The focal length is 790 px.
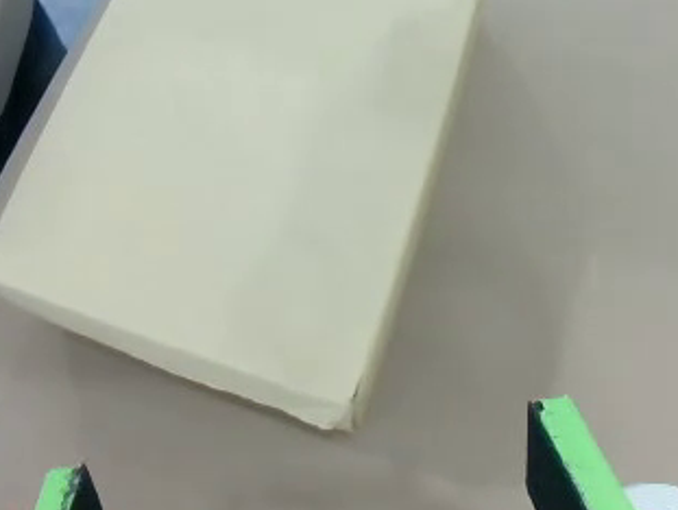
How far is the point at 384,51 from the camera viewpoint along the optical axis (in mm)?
444

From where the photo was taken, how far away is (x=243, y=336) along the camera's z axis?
388 millimetres

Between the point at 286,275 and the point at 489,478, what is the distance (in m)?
0.198

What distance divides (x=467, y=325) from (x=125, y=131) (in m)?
0.250

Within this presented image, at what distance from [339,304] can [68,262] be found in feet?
0.470

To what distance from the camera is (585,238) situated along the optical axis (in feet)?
1.744

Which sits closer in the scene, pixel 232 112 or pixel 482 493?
pixel 232 112

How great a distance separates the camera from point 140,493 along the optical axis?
19.08 inches

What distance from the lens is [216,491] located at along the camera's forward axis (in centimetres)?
48.4

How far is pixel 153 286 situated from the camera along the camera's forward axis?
39.6 cm

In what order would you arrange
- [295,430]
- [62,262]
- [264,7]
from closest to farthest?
[62,262]
[264,7]
[295,430]

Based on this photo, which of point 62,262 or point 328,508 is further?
point 328,508

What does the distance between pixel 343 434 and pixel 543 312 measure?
6.05 inches

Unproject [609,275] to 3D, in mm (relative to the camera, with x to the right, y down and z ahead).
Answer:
(186, 16, 523)

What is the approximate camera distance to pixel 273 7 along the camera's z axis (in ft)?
1.491

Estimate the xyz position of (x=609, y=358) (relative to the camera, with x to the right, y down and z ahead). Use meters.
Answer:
(0.180, 0.070, 0.504)

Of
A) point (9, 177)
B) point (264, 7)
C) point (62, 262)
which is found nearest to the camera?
point (62, 262)

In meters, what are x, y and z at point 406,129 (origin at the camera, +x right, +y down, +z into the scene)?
(0.038, -0.068, 0.428)

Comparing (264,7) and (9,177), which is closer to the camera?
(264,7)

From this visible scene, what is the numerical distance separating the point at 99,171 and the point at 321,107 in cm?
12.8

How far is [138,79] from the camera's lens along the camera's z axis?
1.438ft

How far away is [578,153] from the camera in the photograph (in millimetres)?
551

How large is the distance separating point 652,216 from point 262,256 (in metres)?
0.295
